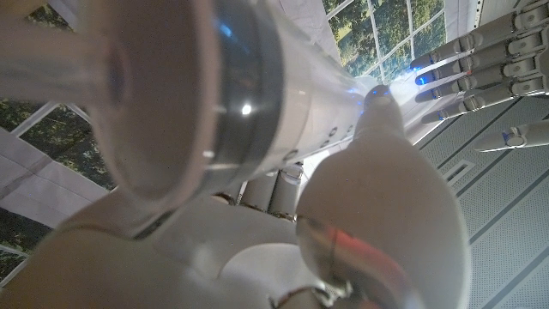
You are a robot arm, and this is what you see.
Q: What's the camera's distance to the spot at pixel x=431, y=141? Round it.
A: Approximately 59 inches
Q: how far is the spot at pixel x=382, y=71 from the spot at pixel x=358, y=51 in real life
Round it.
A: Approximately 5 inches
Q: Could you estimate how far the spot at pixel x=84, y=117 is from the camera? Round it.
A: Approximately 16 inches
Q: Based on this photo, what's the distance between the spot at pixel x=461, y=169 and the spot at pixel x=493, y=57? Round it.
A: Approximately 61 inches
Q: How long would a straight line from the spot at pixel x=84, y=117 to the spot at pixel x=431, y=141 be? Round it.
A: Approximately 77 inches
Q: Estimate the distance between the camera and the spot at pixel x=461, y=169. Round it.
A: Approximately 53 inches
